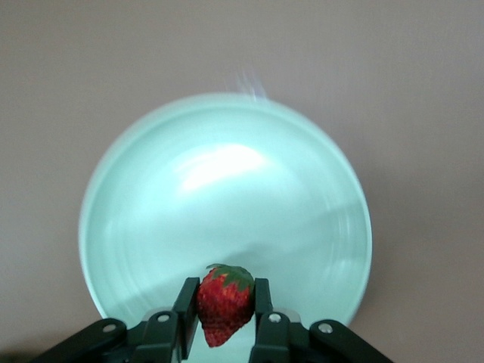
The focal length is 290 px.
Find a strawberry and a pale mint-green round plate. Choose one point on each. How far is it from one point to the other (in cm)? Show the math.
Strawberry: at (225, 290), depth ≈ 14.4 cm
Pale mint-green round plate: at (222, 178), depth ≈ 21.6 cm
Difference in the image plane ≈ 5.8 cm
Depth difference = 21.6 - 14.4 = 7.2 cm
Straight-line distance = sqrt(difference in the image plane^2 + depth difference^2) = sqrt(5.8^2 + 7.2^2) = 9.2 cm
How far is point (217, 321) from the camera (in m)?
0.14
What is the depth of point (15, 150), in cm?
22.4
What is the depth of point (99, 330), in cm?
10.7
